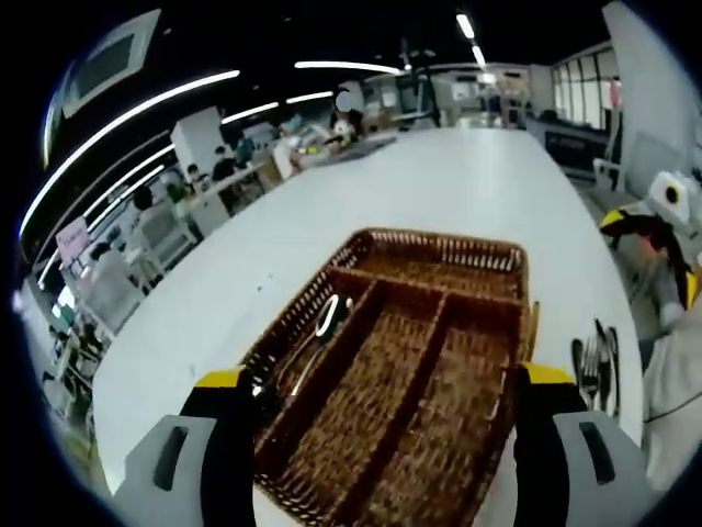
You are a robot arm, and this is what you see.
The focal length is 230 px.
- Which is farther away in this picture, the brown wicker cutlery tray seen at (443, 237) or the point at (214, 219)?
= point at (214, 219)
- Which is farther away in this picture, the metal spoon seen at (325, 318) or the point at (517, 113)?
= point at (517, 113)
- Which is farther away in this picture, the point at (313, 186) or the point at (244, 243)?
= point at (313, 186)
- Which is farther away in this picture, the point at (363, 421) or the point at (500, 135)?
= point at (500, 135)
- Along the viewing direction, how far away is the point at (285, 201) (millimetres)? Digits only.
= 764
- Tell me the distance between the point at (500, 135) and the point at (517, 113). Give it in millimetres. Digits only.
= 3880
